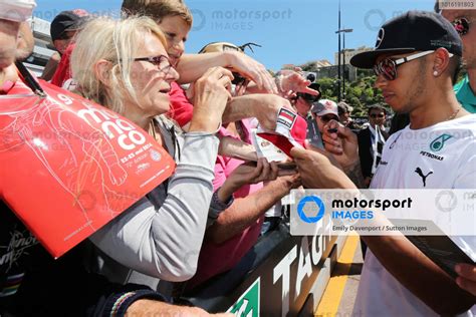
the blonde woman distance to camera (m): 1.2
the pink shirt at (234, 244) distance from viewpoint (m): 1.5
